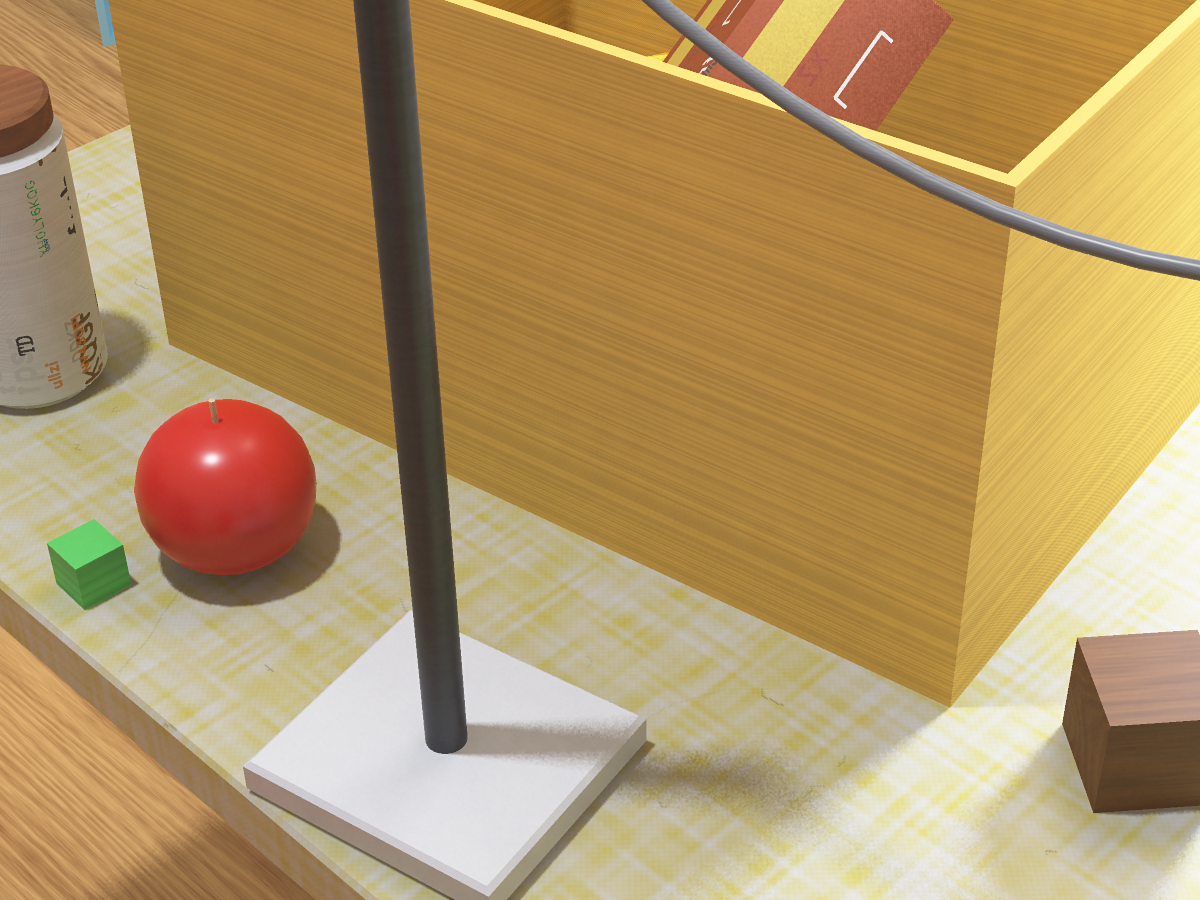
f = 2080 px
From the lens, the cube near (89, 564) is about 0.796 m away.
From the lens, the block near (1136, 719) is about 0.692 m away.
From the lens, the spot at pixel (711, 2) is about 0.891 m away.
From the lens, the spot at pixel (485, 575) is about 0.817 m away.
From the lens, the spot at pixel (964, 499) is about 0.699 m away.
